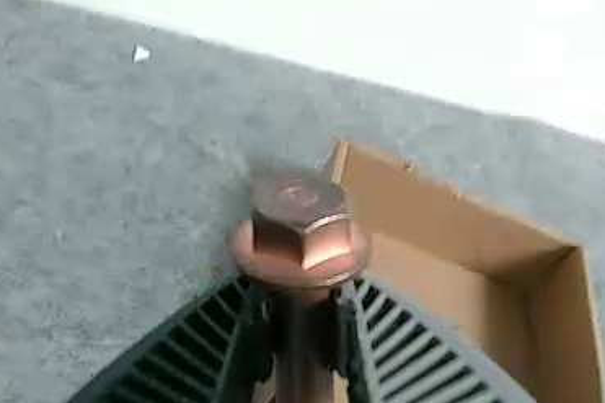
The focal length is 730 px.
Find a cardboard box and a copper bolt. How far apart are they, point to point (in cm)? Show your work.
Cardboard box: pixel (485, 270), depth ≈ 43.5 cm
Copper bolt: pixel (300, 245), depth ≈ 11.4 cm
Gap in the image plane ≈ 10.9 cm
Depth gap = 43.5 - 11.4 = 32.1 cm
Straight-line distance = √(gap in the image plane² + depth gap²) = √(10.9² + 32.1²) = 33.9 cm
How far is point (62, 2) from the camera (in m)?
0.459
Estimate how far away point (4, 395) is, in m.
0.283
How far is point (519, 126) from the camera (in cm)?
58.0
